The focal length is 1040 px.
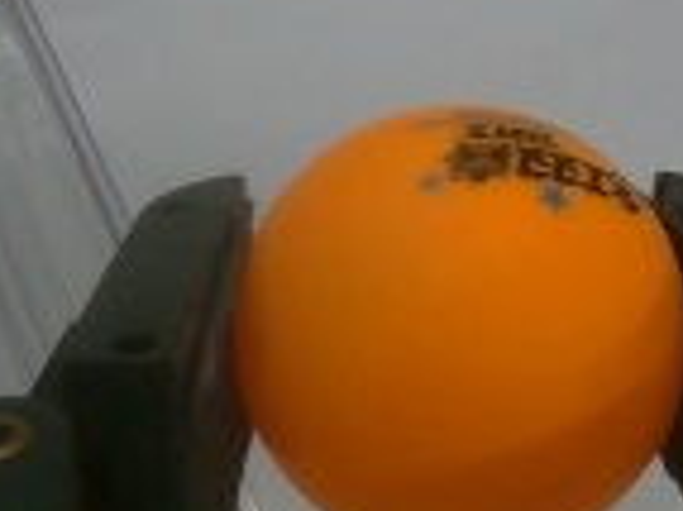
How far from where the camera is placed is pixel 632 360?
0.238ft

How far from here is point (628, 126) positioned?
26.0cm

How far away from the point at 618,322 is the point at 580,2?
8.81 inches

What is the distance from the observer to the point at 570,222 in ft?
0.231

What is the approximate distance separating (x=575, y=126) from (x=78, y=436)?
8.03 inches

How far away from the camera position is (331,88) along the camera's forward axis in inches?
9.61

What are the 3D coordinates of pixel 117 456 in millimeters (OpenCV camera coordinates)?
(-16, 14, 73)

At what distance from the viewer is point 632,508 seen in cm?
21.0

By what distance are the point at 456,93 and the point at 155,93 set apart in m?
0.073

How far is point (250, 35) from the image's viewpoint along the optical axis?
0.808ft

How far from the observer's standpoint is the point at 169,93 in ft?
0.765

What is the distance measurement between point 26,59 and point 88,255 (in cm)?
7.2

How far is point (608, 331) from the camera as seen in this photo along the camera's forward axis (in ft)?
0.232

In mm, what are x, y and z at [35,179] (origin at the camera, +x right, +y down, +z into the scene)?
(-63, -16, 215)

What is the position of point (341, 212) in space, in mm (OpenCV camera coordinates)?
(0, -3, 72)

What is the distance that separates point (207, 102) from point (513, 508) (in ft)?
0.568

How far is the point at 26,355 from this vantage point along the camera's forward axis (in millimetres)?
197

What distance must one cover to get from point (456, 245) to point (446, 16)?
0.675ft
